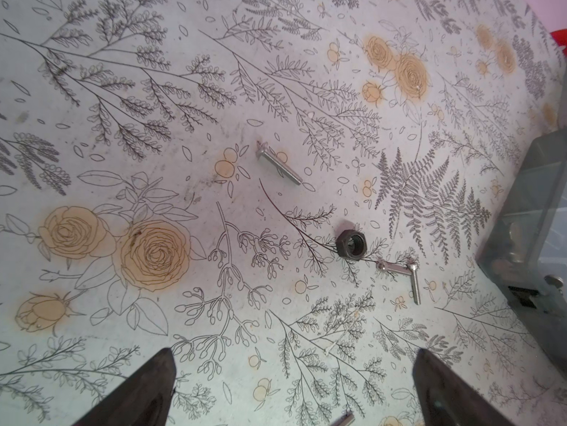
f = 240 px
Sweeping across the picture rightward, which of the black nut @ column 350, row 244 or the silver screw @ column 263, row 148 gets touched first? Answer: the silver screw
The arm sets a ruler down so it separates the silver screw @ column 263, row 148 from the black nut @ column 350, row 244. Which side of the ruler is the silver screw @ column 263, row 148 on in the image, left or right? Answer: left
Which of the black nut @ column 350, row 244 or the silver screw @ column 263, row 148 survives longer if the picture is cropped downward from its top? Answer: the black nut
